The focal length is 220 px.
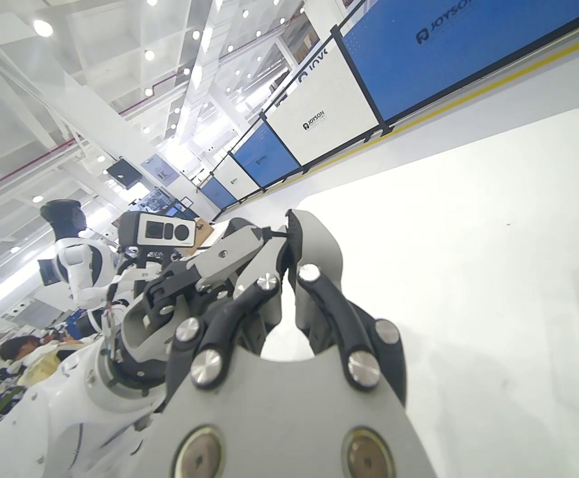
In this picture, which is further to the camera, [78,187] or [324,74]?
[78,187]

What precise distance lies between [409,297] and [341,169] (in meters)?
2.285

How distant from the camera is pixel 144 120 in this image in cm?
522.5

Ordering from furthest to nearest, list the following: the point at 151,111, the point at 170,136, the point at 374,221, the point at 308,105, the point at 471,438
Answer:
the point at 170,136, the point at 151,111, the point at 308,105, the point at 374,221, the point at 471,438

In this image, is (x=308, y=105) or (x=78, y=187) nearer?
(x=308, y=105)

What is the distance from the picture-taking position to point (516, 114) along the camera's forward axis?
1254 millimetres

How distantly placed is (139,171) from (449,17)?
5.684 meters

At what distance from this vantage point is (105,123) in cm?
422.6

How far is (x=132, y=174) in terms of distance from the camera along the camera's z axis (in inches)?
191.04

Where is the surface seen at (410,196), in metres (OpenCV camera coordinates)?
(0.224, -0.065, 0.391)

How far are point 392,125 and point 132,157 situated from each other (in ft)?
17.511

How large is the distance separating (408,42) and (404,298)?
7.666ft

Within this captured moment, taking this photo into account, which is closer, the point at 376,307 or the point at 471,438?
the point at 471,438

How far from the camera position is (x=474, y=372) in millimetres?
185

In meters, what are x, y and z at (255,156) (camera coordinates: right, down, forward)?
(-0.624, -1.235, 3.408)

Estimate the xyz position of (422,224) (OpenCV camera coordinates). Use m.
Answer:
(0.209, -0.011, 0.332)

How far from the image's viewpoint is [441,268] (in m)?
0.267

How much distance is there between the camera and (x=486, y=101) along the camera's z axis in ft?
4.963

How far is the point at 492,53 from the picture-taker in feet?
5.066

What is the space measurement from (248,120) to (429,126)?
16.955 feet

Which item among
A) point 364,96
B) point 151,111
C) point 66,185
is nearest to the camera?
point 364,96

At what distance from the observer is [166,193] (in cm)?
466.3

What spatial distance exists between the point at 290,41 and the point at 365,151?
5340 mm
